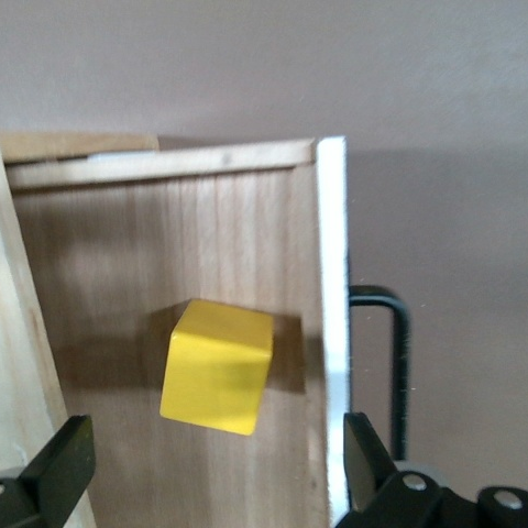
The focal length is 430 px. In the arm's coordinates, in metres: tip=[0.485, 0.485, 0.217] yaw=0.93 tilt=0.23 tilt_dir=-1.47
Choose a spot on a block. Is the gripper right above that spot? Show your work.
Block: at (218, 365)
Going straight down, the gripper lands at: (237, 371)
Error right in the image ≈ -0.008 m
Error up in the image ≈ 0.003 m
Image right, in the arm's axes = (cos(yaw), sin(yaw)) = (cos(0.93), sin(0.93)) = (0.598, 0.802)
Image up, in the arm's axes = (-sin(yaw), cos(yaw)) = (-0.802, 0.598)
Move = error right · image right + error up · image up = -0.008 · (0.598, 0.802) + 0.003 · (-0.802, 0.598) = (-0.007, -0.005) m
Goal = tip + move = (0.485, 0.485) + (-0.007, -0.005) = (0.478, 0.480) m
Length of the move = √((-0.007)² + (-0.005)²) = 0.009 m
Lined up (within 0.02 m)? 0.009 < 0.02, so yes
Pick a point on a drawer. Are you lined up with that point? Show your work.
Drawer: at (222, 248)
Going straight down, the gripper lands at: (237, 371)
Error right in the image ≈ -0.015 m
Error up in the image ≈ 0.049 m
Image right, in the arm's axes = (cos(yaw), sin(yaw)) = (cos(0.93), sin(0.93)) = (0.598, 0.802)
Image up, in the arm's axes = (-sin(yaw), cos(yaw)) = (-0.802, 0.598)
Move = error right · image right + error up · image up = -0.015 · (0.598, 0.802) + 0.049 · (-0.802, 0.598) = (-0.048, 0.017) m
Goal = tip + move = (0.485, 0.485) + (-0.048, 0.017) = (0.437, 0.502) m
Length of the move = √((-0.048)² + 0.017²) = 0.051 m
Lined up (within 0.02 m)? 0.051 ≥ 0.02, so no
